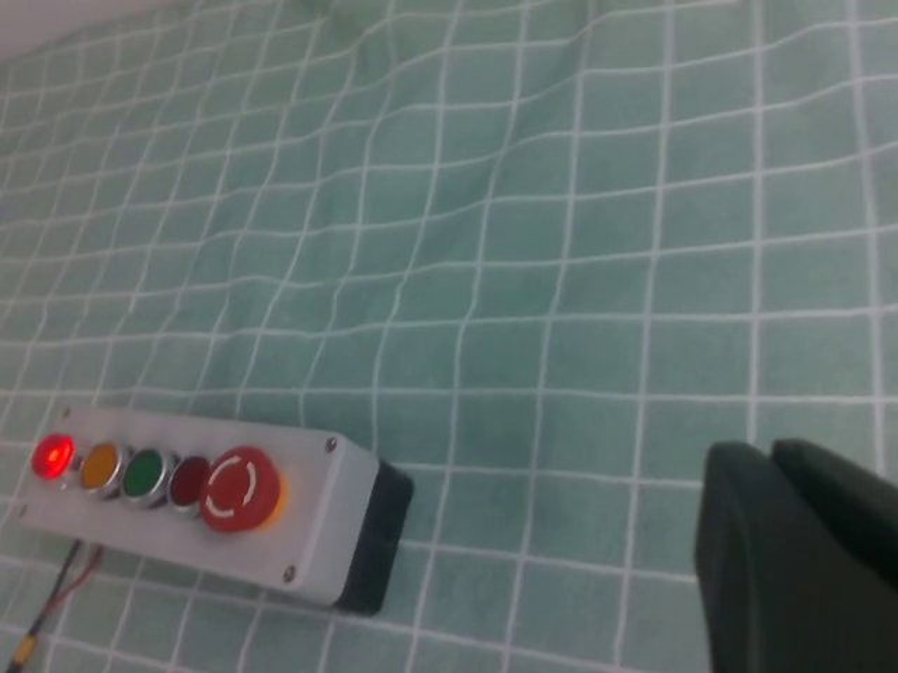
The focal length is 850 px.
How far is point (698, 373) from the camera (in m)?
0.38
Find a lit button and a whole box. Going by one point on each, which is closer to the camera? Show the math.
Lit button: pixel (56, 456), depth ~ 44.3 cm
Whole box: pixel (302, 519), depth ~ 37.2 cm
Depths: 37.2 < 44.3
Closer to the camera: whole box
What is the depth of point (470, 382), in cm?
43.7
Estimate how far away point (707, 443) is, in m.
0.37
